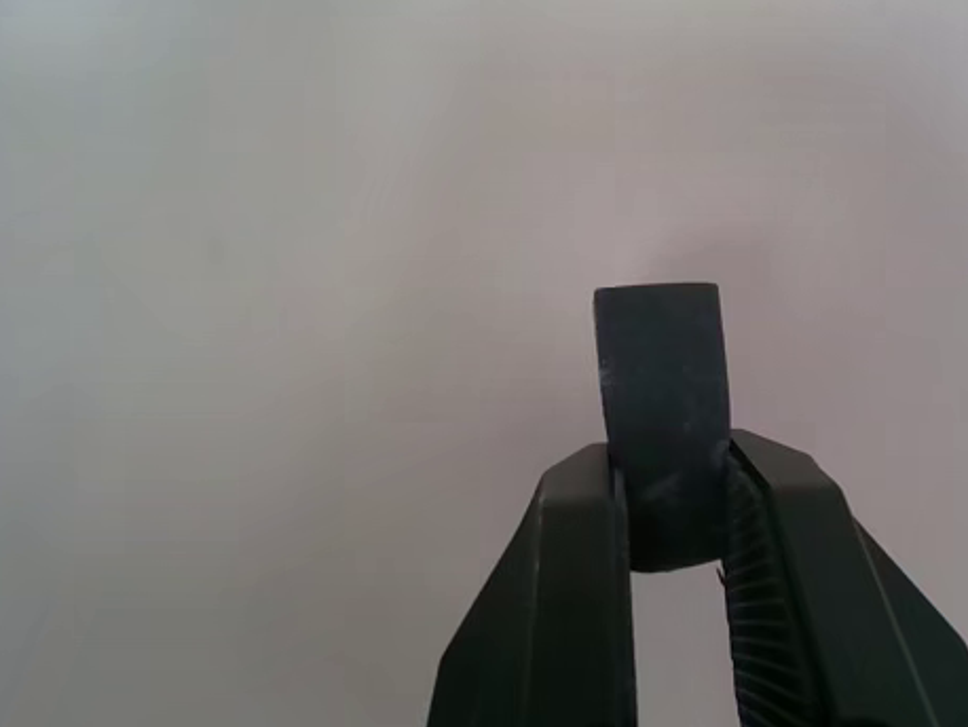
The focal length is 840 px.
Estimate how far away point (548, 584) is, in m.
0.07
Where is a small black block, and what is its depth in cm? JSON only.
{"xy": [662, 411], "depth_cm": 9.0}
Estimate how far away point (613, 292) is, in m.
0.09
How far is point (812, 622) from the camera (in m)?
0.06
